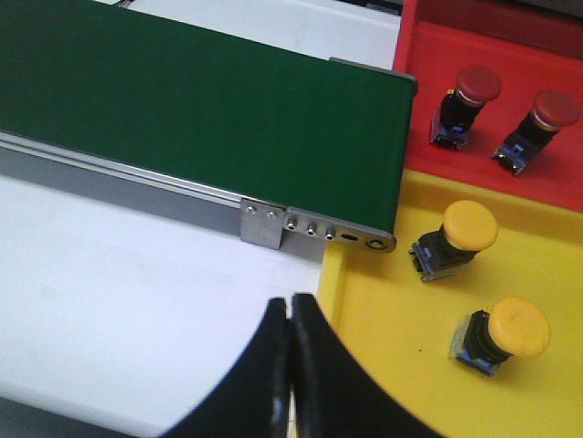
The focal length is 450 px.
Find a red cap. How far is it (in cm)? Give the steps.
Pixel: (478, 82)
Edges: (457, 83), (500, 83)
Apparent size = 500 - 457 = 43 px
Actual size ~ 3.5 cm
Distance = focal length * actual size / apparent size = 450 * 3.5 / 43 = 36.6 cm
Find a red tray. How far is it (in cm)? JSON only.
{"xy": [531, 46], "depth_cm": 51.6}
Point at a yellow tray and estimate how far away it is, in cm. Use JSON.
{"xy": [395, 319], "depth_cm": 35.0}
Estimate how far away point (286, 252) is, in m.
0.37
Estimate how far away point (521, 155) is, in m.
0.41
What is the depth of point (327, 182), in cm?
32.5
